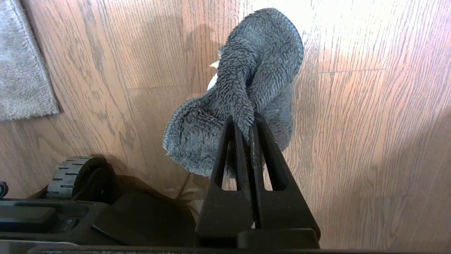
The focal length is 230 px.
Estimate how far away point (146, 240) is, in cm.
37.4
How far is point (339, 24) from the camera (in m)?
0.39
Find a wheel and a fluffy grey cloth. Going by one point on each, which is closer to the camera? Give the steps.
Wheel: at (69, 177), depth ≈ 42.1 cm
Fluffy grey cloth: at (262, 51), depth ≈ 13.6 cm
Depths: 13.6 < 42.1
Closer to the camera: fluffy grey cloth
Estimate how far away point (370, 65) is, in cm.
41.1
